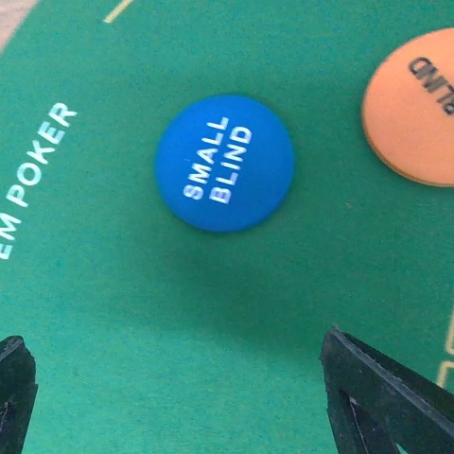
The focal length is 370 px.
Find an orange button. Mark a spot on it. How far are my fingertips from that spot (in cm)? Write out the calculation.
Where the fingertips would meet: pixel (178, 355), depth ≈ 9.6 cm
Orange button: pixel (430, 104), depth ≈ 11.3 cm
Forward = object depth − fingertip depth = 11.3 − 9.6 = 1.7 cm
Right of the fingertips ≈ 7.8 cm
Down from the fingertips ≈ -7.1 cm
Straight-line distance = √(forward² + right² + down²) = √(1.7² + 7.8² + (-7.1)²) = 10.7 cm
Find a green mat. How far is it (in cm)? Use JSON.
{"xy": [90, 312], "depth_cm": 14.3}
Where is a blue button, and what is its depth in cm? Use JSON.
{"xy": [224, 163], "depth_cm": 12.9}
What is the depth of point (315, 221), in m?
0.123
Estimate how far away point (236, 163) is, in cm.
12.7
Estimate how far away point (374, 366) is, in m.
0.072
